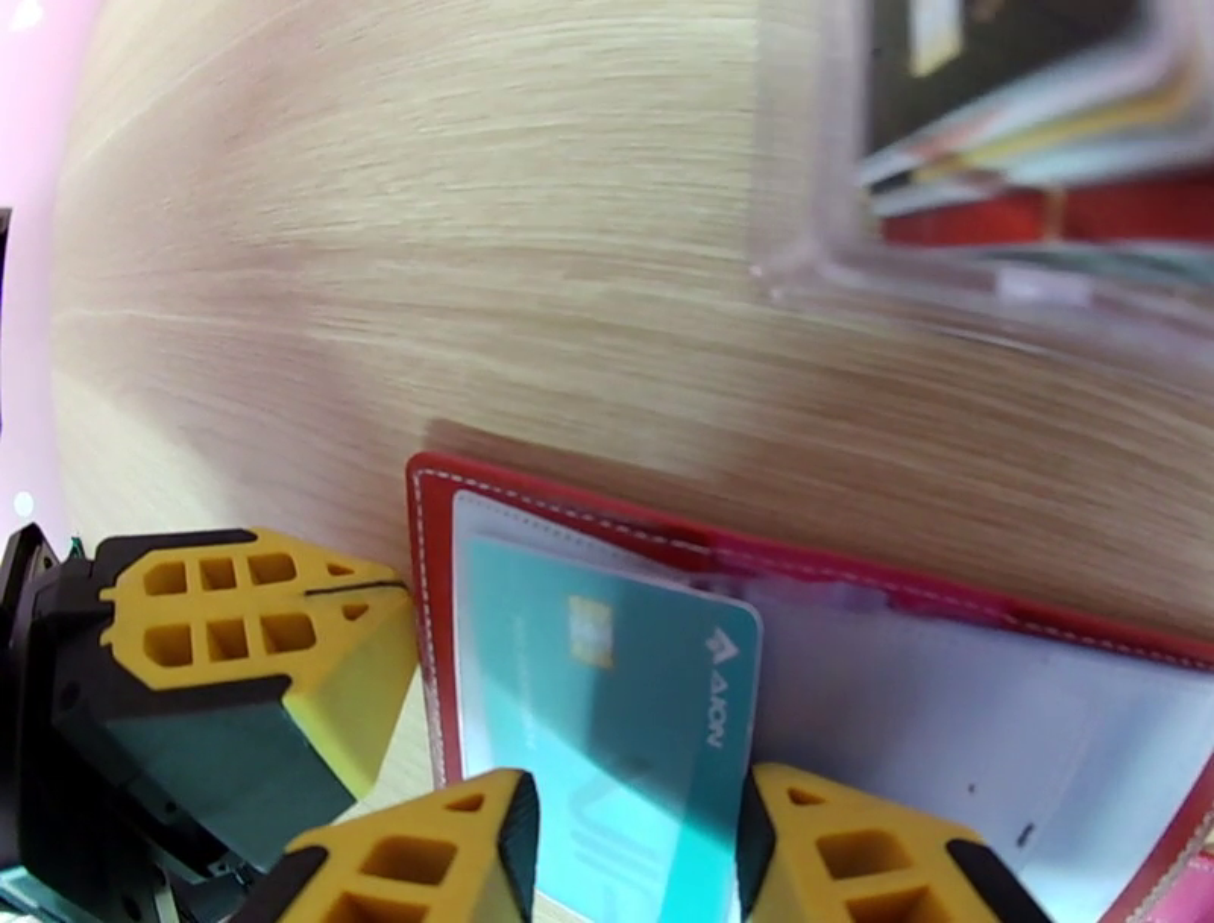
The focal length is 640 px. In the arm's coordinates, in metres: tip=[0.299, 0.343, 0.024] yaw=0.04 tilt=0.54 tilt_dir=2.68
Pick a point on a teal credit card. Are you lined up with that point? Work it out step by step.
Teal credit card: pixel (607, 714)
Spot straight below the gripper: (655, 778)
Gap right in the image ~ -0.010 m
Gap up in the image ~ 0.009 m
Image right, in the arm's axes = (cos(yaw), sin(yaw)) = (cos(0.04), sin(0.04)) = (0.999, 0.040)
Image up, in the arm's axes = (-sin(yaw), cos(yaw)) = (-0.040, 0.999)
Move = gap right * image right + gap up * image up = -0.010 * (0.999, 0.040) + 0.009 * (-0.040, 0.999) = (-0.010, 0.009) m
New position = tip + move = (0.299, 0.343) + (-0.010, 0.009) = (0.289, 0.352) m
Length of the move = sqrt((-0.010)**2 + 0.009**2) = 0.013 m
Lined up (within 0.02 m)? 0.013 < 0.02, so yes
